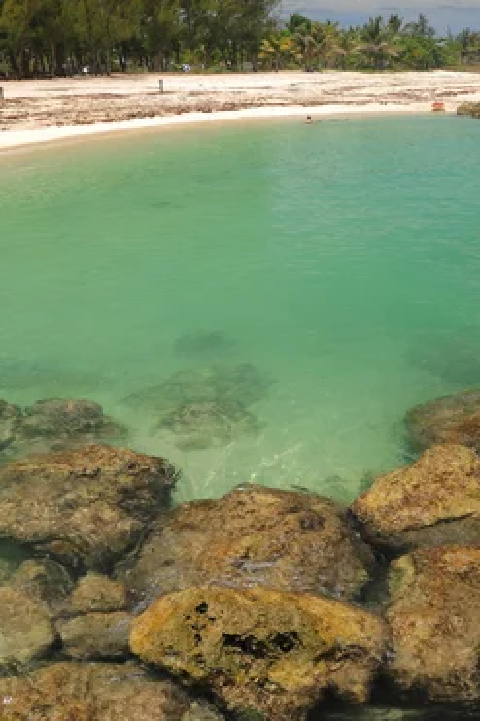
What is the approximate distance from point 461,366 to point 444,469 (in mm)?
4321

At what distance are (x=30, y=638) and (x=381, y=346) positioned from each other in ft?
26.3

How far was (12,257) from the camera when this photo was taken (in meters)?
17.2

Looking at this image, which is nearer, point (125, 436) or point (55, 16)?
point (125, 436)

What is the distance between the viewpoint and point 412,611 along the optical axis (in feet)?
18.8

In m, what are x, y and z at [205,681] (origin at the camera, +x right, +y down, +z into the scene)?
(-0.26, 2.38, 5.09)

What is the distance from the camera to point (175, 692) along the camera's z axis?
5.06 metres

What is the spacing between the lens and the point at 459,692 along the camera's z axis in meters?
5.17

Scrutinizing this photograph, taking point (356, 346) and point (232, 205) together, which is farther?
point (232, 205)

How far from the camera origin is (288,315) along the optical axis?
13.5 meters

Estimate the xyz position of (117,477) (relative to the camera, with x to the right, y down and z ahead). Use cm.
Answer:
(-140, 133, 774)

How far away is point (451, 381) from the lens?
34.9 feet

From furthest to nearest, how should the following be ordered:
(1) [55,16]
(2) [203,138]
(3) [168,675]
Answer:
(1) [55,16], (2) [203,138], (3) [168,675]

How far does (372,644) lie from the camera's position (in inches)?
211

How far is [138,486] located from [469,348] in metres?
6.81

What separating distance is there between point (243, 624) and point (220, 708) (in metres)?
0.59

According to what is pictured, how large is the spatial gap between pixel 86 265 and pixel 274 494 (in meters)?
10.9

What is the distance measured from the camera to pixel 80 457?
7903 millimetres

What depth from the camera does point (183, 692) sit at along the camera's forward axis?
511cm

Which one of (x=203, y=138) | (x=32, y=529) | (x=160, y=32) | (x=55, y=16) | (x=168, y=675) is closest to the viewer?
(x=168, y=675)

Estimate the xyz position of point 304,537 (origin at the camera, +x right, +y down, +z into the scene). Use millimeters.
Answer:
(631, 1725, 6600)

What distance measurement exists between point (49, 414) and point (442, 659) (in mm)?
6252

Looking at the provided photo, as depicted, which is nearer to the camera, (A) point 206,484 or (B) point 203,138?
(A) point 206,484
